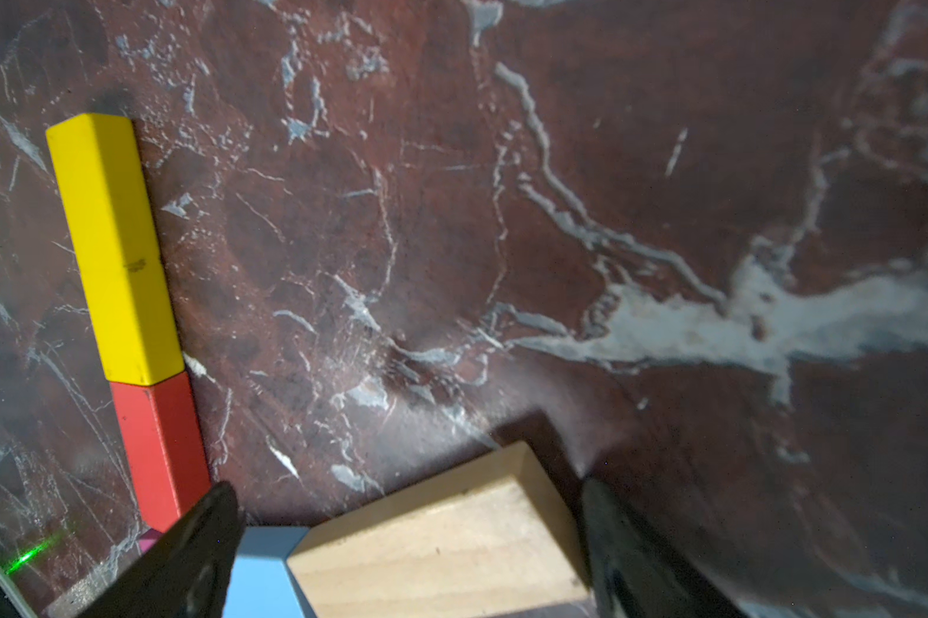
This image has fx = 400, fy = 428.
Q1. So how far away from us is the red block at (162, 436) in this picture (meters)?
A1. 0.149 m

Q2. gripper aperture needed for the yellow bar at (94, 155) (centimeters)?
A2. 3.1 cm

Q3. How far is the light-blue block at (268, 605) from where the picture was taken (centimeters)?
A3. 13.8 cm

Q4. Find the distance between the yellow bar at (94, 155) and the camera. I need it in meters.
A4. 0.134 m

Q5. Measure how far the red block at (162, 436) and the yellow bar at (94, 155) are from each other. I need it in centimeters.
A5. 9.6 cm

